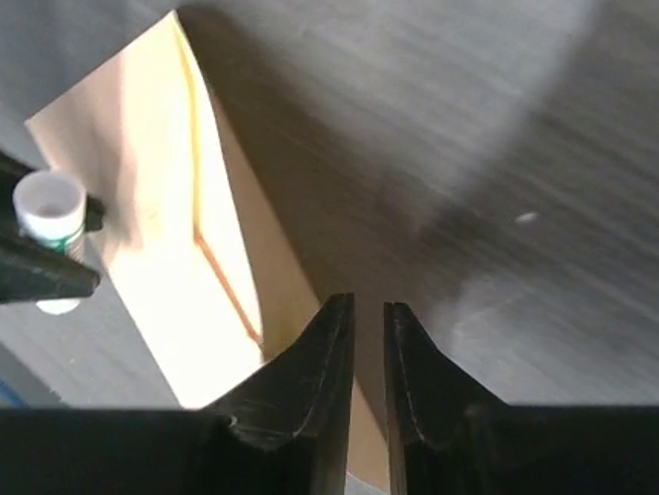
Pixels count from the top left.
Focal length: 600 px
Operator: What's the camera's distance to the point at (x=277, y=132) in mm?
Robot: 164
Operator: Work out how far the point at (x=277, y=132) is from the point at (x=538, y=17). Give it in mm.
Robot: 77
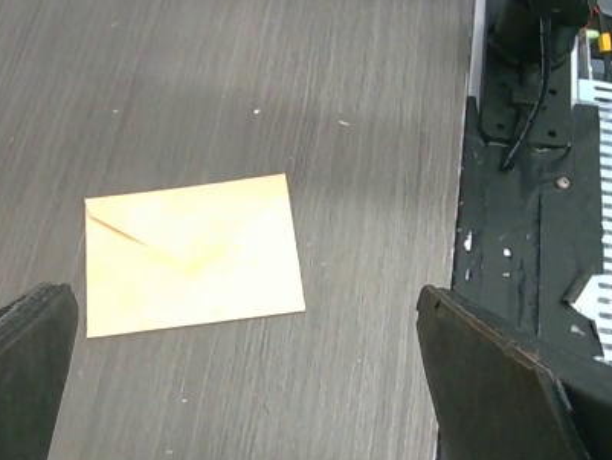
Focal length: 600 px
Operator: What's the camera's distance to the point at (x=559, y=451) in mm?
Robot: 85
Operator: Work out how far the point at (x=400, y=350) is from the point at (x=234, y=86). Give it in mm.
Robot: 257
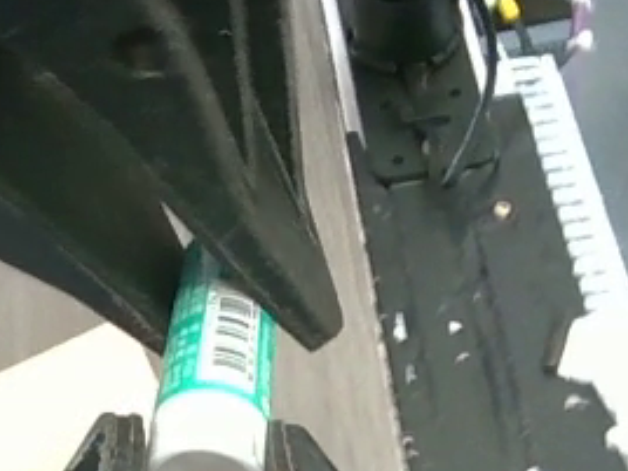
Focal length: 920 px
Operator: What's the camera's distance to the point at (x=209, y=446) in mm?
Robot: 126
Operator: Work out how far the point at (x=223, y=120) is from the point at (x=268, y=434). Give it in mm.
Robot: 47
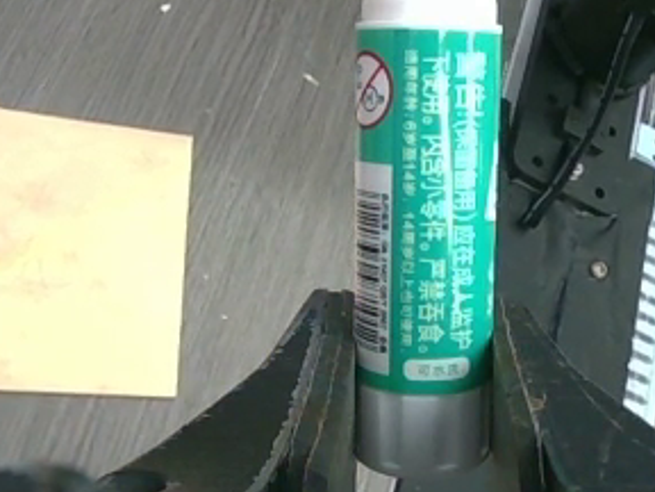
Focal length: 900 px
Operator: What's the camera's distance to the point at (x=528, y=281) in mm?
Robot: 438
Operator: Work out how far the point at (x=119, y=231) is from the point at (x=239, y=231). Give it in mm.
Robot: 50
